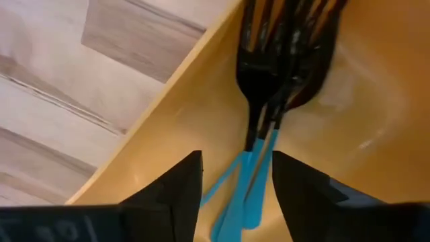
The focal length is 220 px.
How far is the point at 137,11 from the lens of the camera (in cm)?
13.2

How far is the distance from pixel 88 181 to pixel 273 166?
0.512 feet

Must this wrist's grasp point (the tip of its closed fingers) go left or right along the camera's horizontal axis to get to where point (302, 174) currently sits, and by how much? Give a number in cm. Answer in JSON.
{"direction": "right", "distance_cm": 2.0}

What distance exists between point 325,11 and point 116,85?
139mm

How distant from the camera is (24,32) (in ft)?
0.464

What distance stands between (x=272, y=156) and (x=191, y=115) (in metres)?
0.072

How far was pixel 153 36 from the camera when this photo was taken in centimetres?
13.6

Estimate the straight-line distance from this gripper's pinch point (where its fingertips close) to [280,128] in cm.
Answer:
5.6

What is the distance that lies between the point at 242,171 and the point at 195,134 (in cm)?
4.6

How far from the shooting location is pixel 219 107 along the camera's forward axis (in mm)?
152

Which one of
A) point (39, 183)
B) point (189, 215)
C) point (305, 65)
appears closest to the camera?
point (189, 215)

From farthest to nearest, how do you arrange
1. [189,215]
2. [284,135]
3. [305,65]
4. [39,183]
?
[39,183], [284,135], [305,65], [189,215]

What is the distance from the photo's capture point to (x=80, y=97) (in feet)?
0.511

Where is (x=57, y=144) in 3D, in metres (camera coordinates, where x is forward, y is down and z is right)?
(0.172, 0.019, -0.129)

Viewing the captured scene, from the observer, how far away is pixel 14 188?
194mm

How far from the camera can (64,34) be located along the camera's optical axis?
0.140 meters

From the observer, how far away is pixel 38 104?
0.526 feet

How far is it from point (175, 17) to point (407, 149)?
18.0 cm

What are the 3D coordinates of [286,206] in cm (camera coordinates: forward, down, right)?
(8.7, 3.4, 2.7)

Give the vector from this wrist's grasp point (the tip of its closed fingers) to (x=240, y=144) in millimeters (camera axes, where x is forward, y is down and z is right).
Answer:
(51, -2, 6)

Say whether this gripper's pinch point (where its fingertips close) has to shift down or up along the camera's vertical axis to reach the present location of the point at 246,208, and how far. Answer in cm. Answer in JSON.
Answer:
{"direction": "down", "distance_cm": 5.2}

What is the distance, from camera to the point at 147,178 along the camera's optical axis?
180mm

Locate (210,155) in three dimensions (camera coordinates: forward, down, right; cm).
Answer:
(16.5, 2.5, -0.6)

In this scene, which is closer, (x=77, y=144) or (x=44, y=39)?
(x=44, y=39)

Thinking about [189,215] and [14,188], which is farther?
[14,188]

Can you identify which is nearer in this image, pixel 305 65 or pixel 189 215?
pixel 189 215

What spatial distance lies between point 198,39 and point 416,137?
0.160 m
